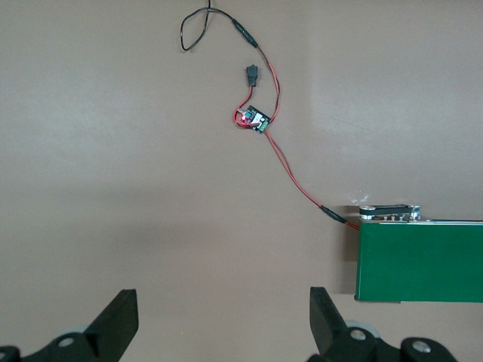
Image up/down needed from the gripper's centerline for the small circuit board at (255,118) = up
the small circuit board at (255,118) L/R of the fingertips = right
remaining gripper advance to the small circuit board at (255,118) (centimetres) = 42
